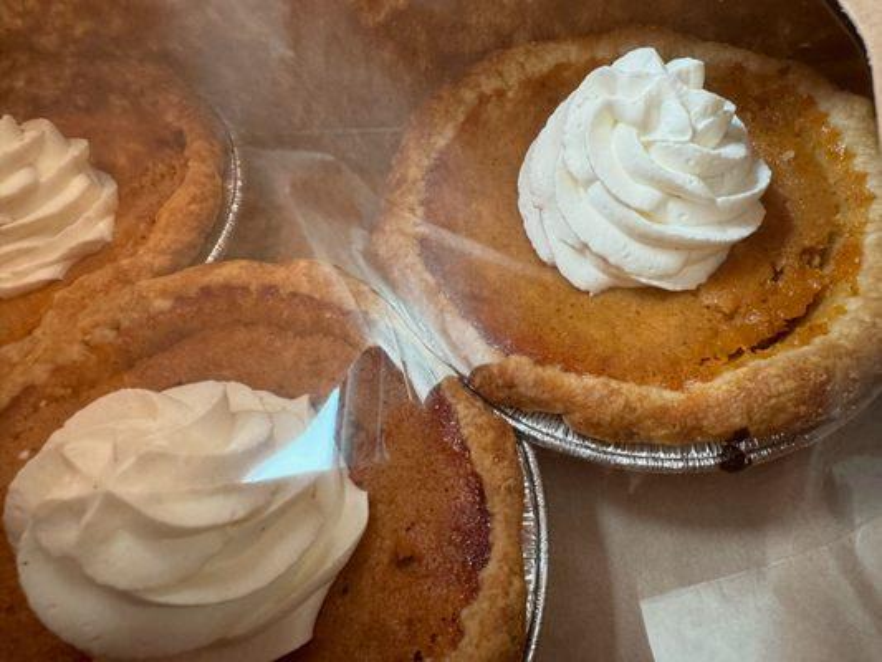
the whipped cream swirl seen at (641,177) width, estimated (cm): 5.7
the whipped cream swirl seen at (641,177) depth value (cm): 30.7
